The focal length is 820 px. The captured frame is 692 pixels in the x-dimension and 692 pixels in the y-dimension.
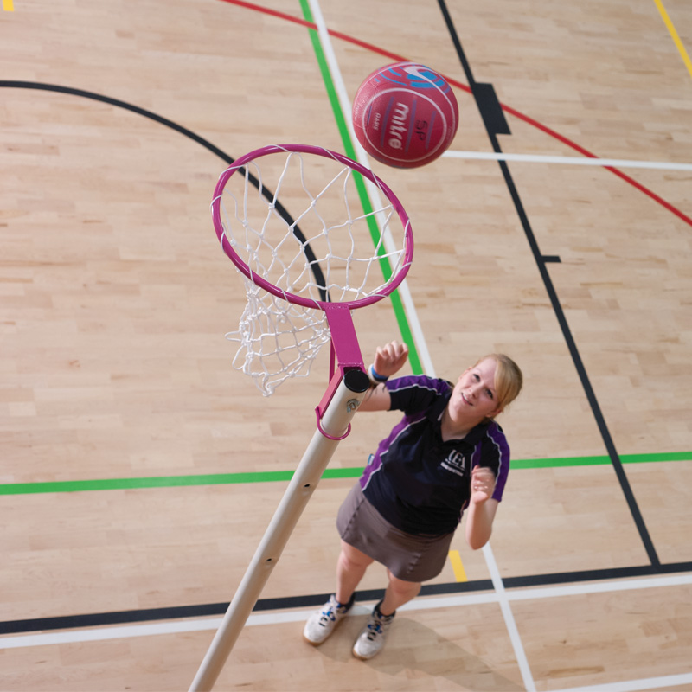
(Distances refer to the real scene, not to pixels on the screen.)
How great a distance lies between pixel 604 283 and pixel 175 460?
331cm

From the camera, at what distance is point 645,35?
308 inches

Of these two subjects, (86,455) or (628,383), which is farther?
(628,383)

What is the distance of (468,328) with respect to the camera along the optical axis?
535cm

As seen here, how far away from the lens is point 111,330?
185 inches

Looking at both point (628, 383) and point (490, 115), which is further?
point (490, 115)

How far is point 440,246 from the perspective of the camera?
5707 millimetres

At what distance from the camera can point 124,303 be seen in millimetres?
4832

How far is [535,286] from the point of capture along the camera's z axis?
18.7 feet

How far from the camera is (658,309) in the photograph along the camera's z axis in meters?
5.86

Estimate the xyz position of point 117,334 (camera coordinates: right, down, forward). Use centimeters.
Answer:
(-131, -7, 471)

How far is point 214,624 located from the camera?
3.88 metres

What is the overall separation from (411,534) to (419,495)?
0.74 feet

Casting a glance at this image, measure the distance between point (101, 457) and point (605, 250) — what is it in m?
3.87

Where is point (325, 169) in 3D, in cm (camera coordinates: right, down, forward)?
(-15, -126, 587)

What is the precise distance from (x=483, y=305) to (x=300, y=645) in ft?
8.45

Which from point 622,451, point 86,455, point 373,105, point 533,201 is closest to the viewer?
point 373,105

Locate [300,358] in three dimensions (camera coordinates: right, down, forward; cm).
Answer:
(-19, 5, 339)

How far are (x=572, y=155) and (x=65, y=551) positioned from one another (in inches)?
190

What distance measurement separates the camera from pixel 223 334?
4.85m

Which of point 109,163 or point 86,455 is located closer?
point 86,455

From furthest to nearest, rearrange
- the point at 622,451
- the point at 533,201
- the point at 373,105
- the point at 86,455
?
the point at 533,201
the point at 622,451
the point at 86,455
the point at 373,105

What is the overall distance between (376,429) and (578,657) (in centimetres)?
160
